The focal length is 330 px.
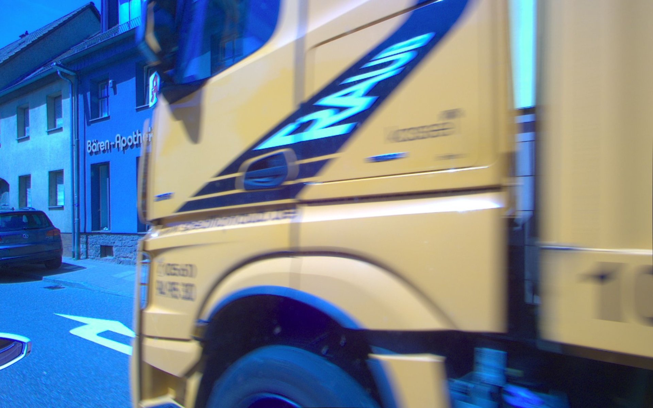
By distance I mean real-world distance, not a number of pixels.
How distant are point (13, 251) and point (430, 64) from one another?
1034cm

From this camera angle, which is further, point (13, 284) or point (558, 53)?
point (13, 284)

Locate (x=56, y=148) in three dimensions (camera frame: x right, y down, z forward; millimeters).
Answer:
(-9665, -2122, 11929)

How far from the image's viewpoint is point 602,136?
1.18 meters

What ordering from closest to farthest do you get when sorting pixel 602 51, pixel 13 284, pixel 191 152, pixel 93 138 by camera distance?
1. pixel 602 51
2. pixel 191 152
3. pixel 13 284
4. pixel 93 138

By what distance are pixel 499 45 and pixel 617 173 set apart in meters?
0.61

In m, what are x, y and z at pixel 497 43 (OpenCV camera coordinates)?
(0.52, -0.49, 1.01)

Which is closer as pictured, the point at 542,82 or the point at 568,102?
the point at 568,102

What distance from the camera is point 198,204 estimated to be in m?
1.78

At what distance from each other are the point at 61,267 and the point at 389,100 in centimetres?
1137

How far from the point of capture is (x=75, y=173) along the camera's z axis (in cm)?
1123

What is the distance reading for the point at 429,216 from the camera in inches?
58.5

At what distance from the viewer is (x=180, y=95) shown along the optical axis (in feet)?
6.45

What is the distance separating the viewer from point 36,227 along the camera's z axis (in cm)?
848

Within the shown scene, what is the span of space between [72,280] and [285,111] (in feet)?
29.3

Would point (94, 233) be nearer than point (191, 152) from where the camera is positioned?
No

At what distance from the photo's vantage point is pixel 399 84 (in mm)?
1269

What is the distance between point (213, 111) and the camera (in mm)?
1685

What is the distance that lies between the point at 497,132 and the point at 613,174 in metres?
0.41

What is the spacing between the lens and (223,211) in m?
1.65

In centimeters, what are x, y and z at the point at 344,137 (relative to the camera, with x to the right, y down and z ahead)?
(7, -28, 132)

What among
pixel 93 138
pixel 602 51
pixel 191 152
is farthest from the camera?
pixel 93 138

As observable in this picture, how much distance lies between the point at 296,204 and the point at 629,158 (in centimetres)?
117
